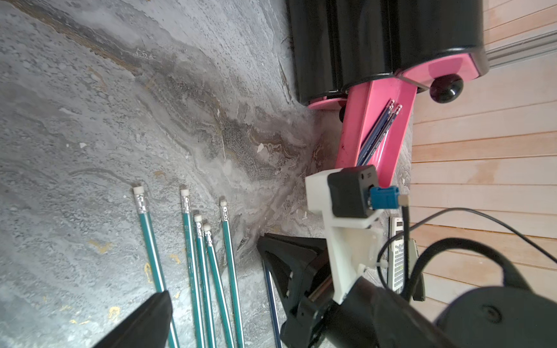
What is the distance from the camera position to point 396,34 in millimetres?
209

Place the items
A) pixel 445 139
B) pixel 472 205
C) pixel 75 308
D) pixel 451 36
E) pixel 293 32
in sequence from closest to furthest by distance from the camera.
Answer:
1. pixel 75 308
2. pixel 451 36
3. pixel 293 32
4. pixel 472 205
5. pixel 445 139

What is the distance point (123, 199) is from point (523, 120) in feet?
2.881

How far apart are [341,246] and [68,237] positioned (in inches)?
7.13

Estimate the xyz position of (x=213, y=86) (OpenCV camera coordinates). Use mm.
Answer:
(-64, -81, 211)

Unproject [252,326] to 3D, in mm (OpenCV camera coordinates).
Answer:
(-29, 159, 238)

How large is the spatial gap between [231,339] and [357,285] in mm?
137

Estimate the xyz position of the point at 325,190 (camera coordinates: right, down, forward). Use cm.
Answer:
(3.2, 1.1, 15.1)

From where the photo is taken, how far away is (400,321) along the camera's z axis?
0.237ft

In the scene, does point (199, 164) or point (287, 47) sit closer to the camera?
point (199, 164)

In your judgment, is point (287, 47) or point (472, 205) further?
point (472, 205)

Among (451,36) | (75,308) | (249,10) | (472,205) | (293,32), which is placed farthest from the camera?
(472,205)

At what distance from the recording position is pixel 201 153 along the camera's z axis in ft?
0.657

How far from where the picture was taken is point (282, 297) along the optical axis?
0.654ft

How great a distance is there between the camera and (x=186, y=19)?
19.3 cm

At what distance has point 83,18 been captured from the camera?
0.142m

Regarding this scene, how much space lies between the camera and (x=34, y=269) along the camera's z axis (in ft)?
0.406

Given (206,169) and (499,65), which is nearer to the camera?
(206,169)

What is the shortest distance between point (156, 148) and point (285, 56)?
0.656 feet

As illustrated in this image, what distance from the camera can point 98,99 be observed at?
0.483 ft

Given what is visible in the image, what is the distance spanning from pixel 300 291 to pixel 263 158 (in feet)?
0.454

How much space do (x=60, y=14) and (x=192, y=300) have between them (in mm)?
220

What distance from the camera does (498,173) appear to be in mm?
596
